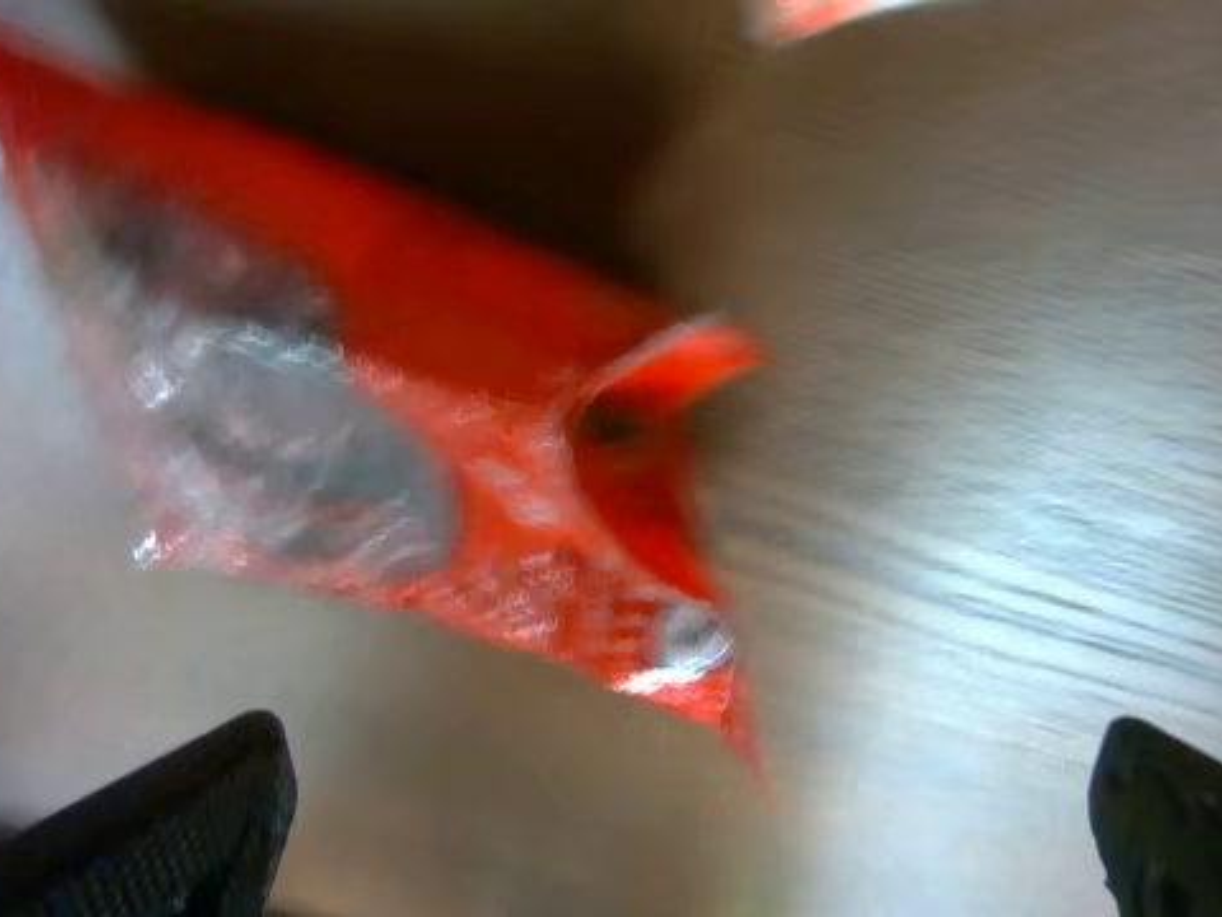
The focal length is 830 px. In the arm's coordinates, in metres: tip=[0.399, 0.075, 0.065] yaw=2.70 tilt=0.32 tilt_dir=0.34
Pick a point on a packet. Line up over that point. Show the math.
Packet: pixel (365, 436)
Going straight down, the gripper lands at: (782, 409)
Gap right in the picture ≈ -0.057 m
Gap up in the picture ≈ 0.012 m (measured in the arm's xy plane; from this camera angle, the point appears below the landing spot)
Picture right, in the arm's axes = (cos(yaw), sin(yaw)) = (cos(2.70), sin(2.70)) = (-0.904, 0.427)
Picture up, in the arm's axes = (-sin(yaw), cos(yaw)) = (-0.427, -0.904)
Move = gap right × picture right + gap up × picture up = -0.057 × (-0.904, 0.427) + 0.012 × (-0.427, -0.904) = (0.046, -0.035) m
Goal = tip + move = (0.399, 0.075) + (0.046, -0.035) = (0.445, 0.040) m
Distance to move = √(0.046² + (-0.035)²) = 0.058 m
Lined up before the move (within 0.02 m)? 0.058 ≥ 0.02, so no
